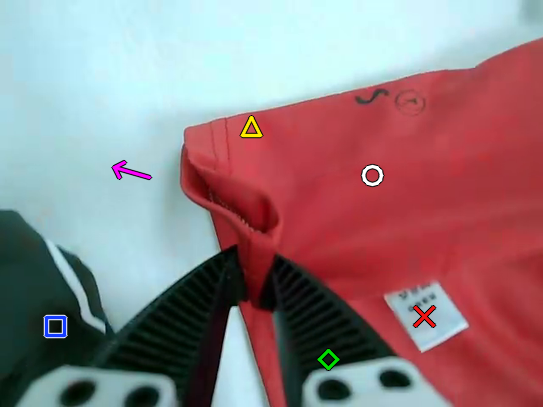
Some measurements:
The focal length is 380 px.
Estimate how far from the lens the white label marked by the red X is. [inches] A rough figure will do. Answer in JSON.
{"answer_in": 7}
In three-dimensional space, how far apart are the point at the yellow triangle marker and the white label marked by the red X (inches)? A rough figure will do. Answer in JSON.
{"answer_in": 5}
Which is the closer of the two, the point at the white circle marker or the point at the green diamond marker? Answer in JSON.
{"answer": "point at the green diamond marker"}
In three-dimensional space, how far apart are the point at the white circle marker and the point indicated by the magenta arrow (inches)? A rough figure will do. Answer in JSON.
{"answer_in": 5}
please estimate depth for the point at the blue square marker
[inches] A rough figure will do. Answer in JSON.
{"answer_in": 6}
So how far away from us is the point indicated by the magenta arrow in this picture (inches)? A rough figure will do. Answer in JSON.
{"answer_in": 8}
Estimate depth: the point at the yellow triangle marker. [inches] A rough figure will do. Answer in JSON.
{"answer_in": 7}
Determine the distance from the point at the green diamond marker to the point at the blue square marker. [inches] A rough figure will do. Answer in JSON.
{"answer_in": 5}
